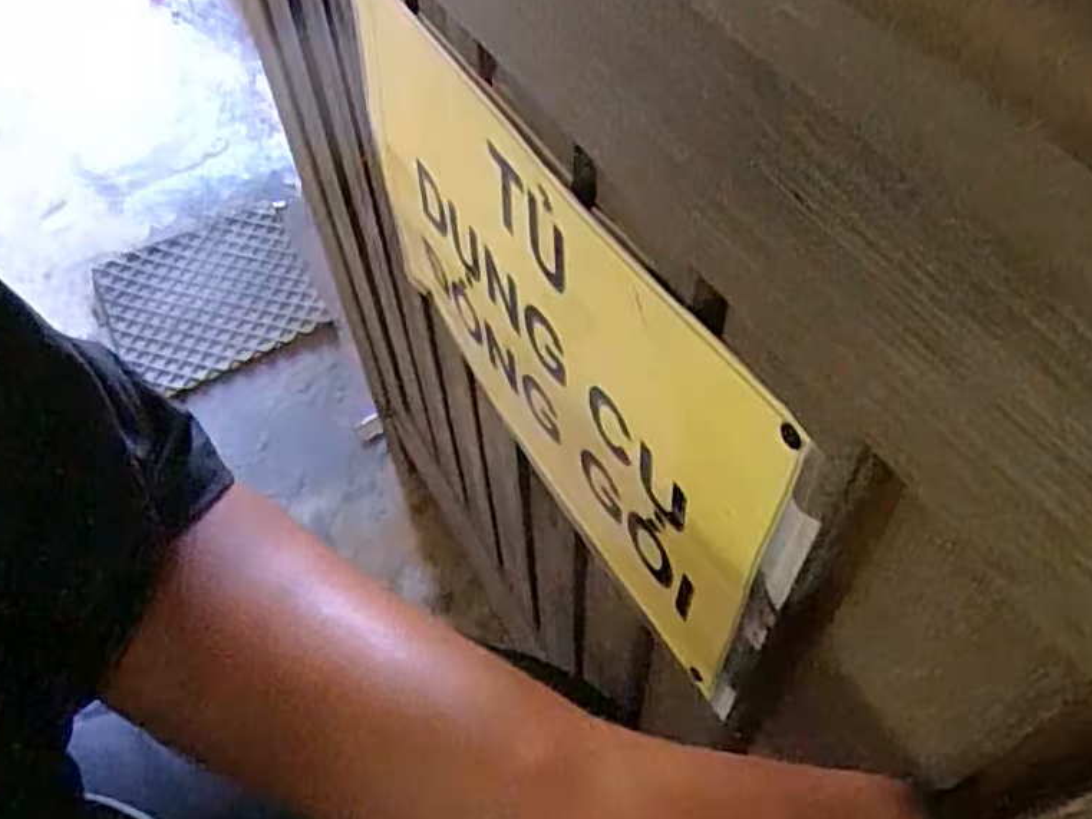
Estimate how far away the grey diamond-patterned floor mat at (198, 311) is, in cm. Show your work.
Edge pixels: (104, 338), (303, 256)
Physical span ≈ 32.6 cm
Span in the image = √((303 − 104)² + (338 − 256)²) = 215 px
Focal length ≈ 890 px
Depth = focal length × physical span ÷ span in the image = 890 × 32.6 ÷ 215 = 134.9 cm
